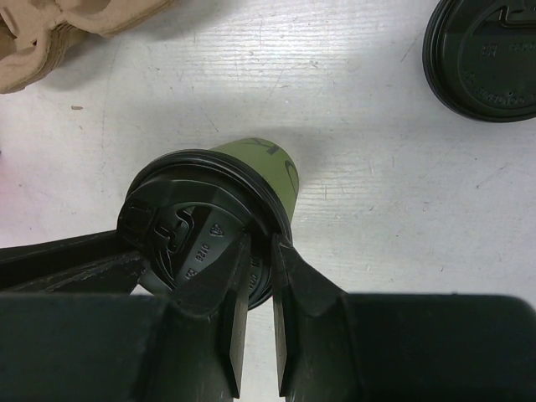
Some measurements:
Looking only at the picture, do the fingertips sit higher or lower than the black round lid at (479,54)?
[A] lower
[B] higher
[A] lower
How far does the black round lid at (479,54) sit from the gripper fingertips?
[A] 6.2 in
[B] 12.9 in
[A] 6.2 in
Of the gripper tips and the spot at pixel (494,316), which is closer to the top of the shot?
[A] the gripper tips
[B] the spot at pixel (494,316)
[A] the gripper tips
